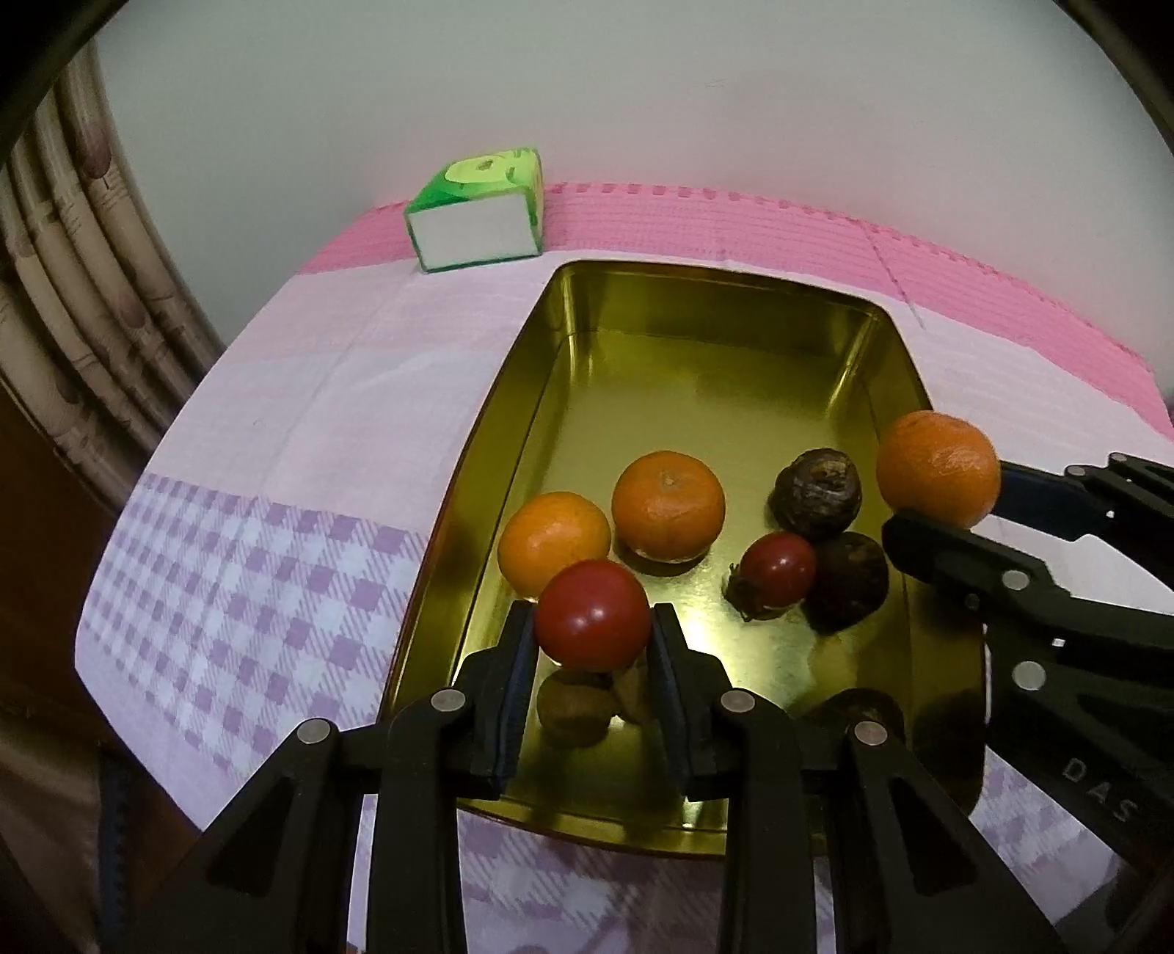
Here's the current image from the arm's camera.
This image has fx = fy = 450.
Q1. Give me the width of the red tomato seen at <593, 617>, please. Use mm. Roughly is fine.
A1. The physical width of the red tomato seen at <593, 617> comes out to 29 mm.

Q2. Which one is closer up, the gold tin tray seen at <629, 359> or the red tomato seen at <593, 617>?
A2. Depth-wise, of the gold tin tray seen at <629, 359> and the red tomato seen at <593, 617>, the nearer is the red tomato.

